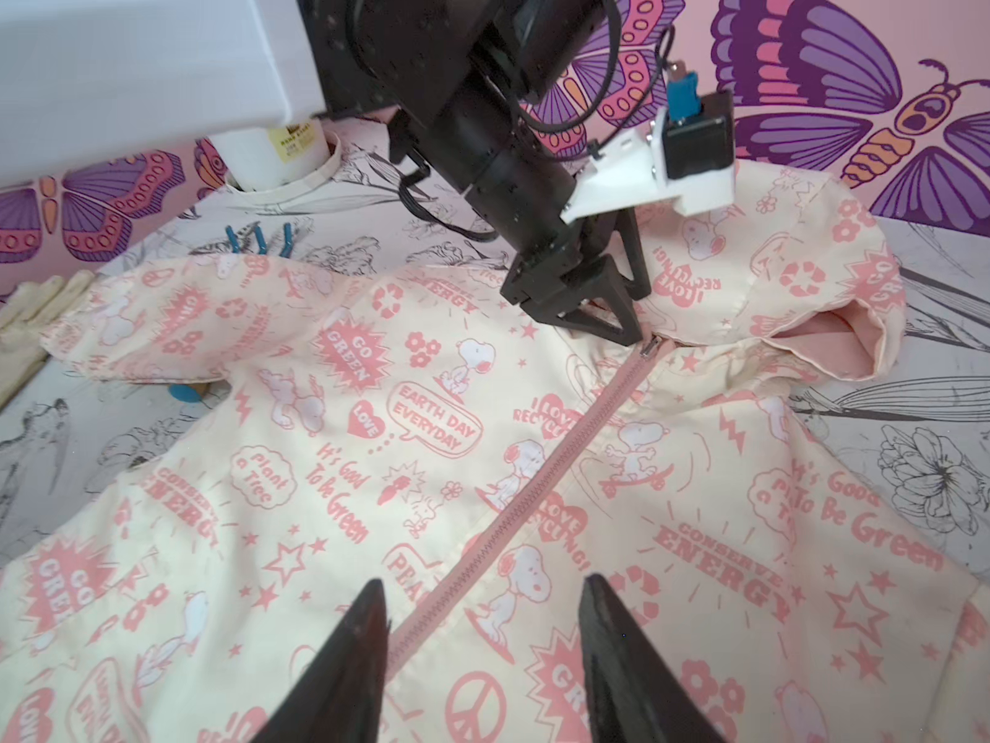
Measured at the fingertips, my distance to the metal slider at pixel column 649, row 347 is 257 mm.
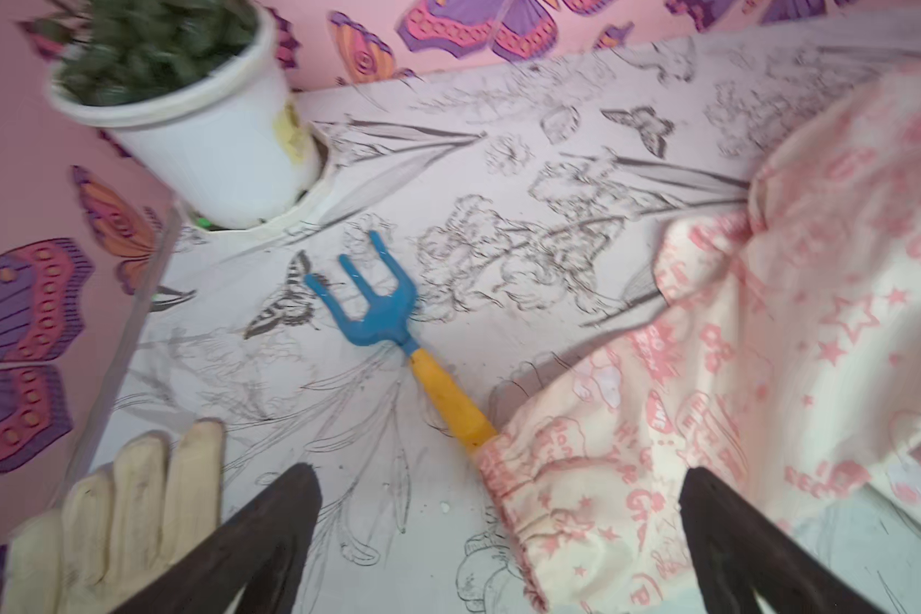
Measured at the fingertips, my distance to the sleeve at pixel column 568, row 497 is 144 mm.
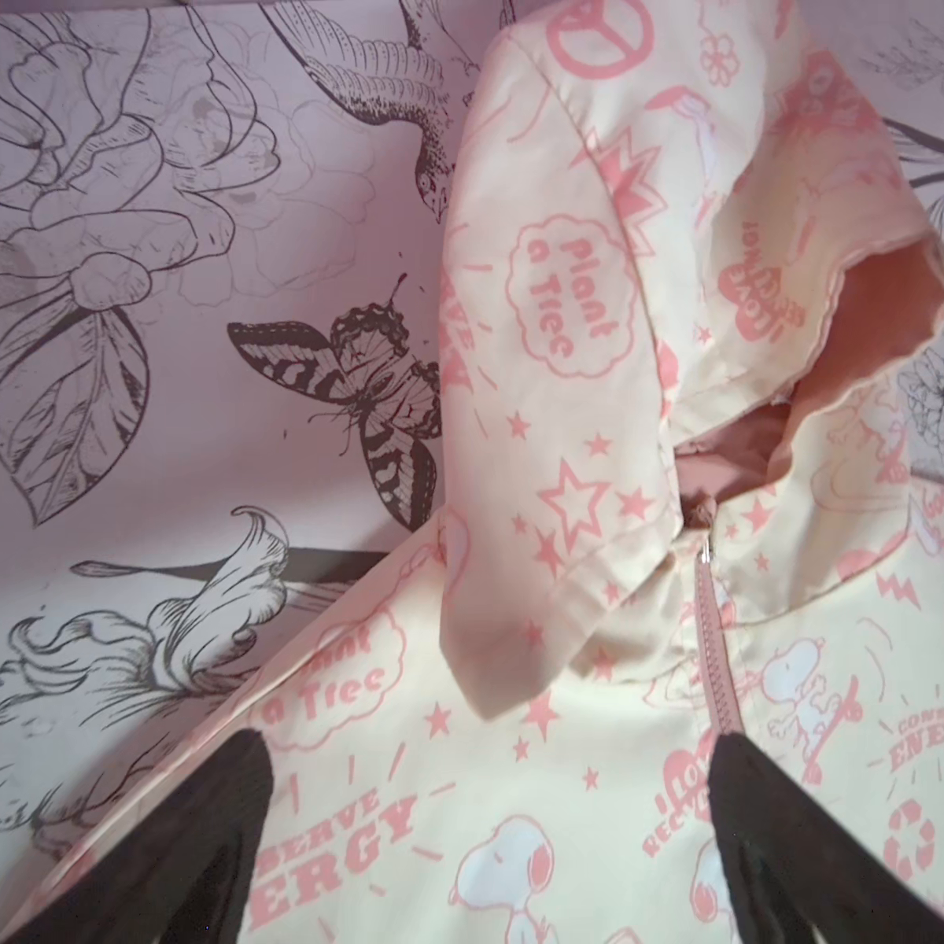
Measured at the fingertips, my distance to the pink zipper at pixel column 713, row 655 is 147 mm.
